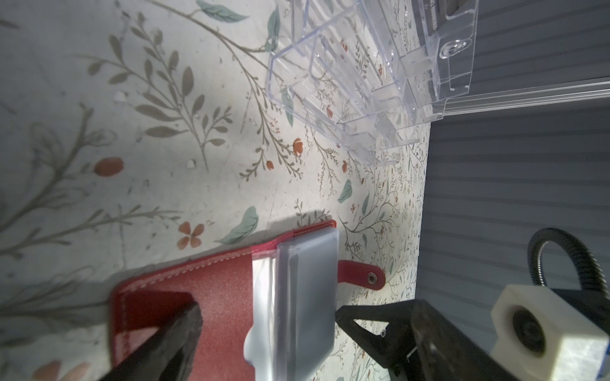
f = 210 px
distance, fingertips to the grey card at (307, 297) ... 5 centimetres
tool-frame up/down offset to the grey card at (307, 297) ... down by 3 centimetres
